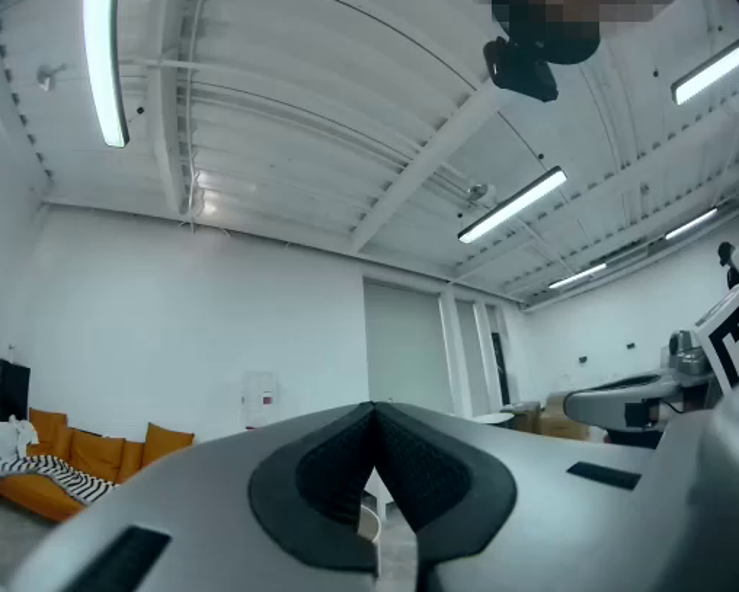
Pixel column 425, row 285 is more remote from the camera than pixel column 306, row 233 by 1.03 metres.
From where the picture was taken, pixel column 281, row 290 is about 2.20 metres away.
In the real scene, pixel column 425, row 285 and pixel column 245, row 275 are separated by 2.57 metres, point to point.
